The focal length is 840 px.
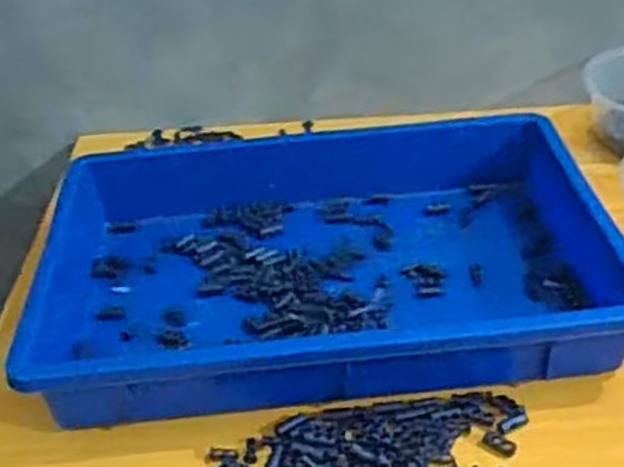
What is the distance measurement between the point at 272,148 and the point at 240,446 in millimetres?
284

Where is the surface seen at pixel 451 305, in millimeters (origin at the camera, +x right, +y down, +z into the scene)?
(94, 49, 562)

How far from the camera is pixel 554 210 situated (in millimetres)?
625

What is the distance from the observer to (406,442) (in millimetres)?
469

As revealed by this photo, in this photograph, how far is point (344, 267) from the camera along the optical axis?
0.605 meters

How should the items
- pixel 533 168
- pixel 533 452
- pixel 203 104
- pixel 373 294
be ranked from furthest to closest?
pixel 203 104 > pixel 533 168 > pixel 373 294 > pixel 533 452

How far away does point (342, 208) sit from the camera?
672 millimetres

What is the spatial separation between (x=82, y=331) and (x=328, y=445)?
0.198m

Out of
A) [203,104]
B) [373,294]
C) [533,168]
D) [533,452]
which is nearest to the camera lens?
[533,452]

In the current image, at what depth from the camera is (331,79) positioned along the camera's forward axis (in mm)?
792

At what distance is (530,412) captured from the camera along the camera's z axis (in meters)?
0.486

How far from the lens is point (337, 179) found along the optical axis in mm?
689

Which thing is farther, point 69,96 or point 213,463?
point 69,96

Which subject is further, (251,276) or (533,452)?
(251,276)

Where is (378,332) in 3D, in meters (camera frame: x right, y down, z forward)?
(0.042, 0.064, 0.534)

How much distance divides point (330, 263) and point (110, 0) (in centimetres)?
34.5

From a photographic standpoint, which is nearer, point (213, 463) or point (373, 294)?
point (213, 463)

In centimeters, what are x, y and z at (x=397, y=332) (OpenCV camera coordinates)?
(5.5, 6.3, 53.2)

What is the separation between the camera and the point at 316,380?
0.501 m

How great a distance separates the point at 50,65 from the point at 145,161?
21.0 cm

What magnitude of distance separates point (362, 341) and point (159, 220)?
0.724 ft

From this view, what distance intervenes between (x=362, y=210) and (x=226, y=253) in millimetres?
120

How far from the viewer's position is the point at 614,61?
2.492 feet
